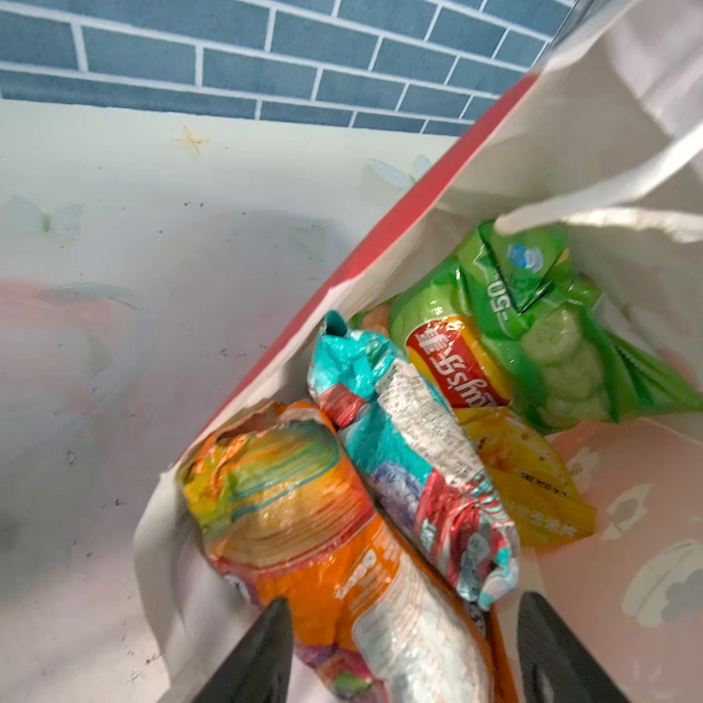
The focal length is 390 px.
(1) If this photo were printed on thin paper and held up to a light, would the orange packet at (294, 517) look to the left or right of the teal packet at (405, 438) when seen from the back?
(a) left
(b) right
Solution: b
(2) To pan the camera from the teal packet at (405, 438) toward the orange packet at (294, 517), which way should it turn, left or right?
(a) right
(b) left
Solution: b
